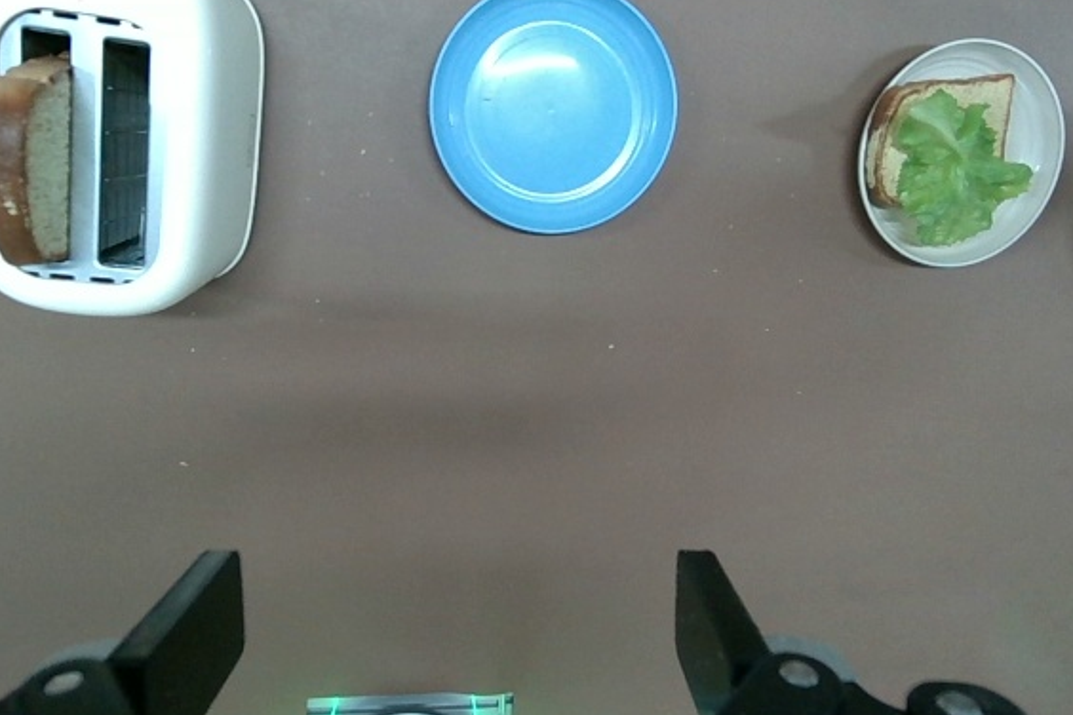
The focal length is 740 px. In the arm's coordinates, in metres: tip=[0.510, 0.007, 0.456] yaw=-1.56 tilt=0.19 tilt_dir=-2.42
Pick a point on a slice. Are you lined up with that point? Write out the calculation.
Slice: at (27, 107)
Going straight down, the gripper lands at: (425, 234)
Gap right in the image ≈ -0.195 m
Gap up in the image ≈ 0.106 m
Image right, in the arm's axes = (cos(yaw), sin(yaw)) = (cos(-1.56), sin(-1.56)) = (0.011, -1.000)
Image up, in the arm's axes = (-sin(yaw), cos(yaw)) = (1.000, 0.011)
Move = gap right · image right + gap up · image up = -0.195 · (0.011, -1.000) + 0.106 · (1.000, 0.011) = (0.104, 0.196) m
Goal = tip + move = (0.510, 0.007) + (0.104, 0.196) = (0.614, 0.203) m
Length of the move = √(0.104² + 0.196²) = 0.222 m
Lined up (within 0.02 m)? 0.222 ≥ 0.02, so no
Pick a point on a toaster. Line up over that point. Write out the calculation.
Toaster: at (162, 40)
Going straight down, the gripper lands at: (425, 234)
Gap right in the image ≈ -0.142 m
Gap up in the image ≈ 0.141 m
Image right, in the arm's axes = (cos(yaw), sin(yaw)) = (cos(-1.56), sin(-1.56)) = (0.011, -1.000)
Image up, in the arm's axes = (-sin(yaw), cos(yaw)) = (1.000, 0.011)
Move = gap right · image right + gap up · image up = -0.142 · (0.011, -1.000) + 0.141 · (1.000, 0.011) = (0.139, 0.144) m
Goal = tip + move = (0.510, 0.007) + (0.139, 0.144) = (0.649, 0.151) m
Length of the move = √(0.139² + 0.144²) = 0.200 m
Lined up already (within 0.02 m)? 0.200 ≥ 0.02, so no
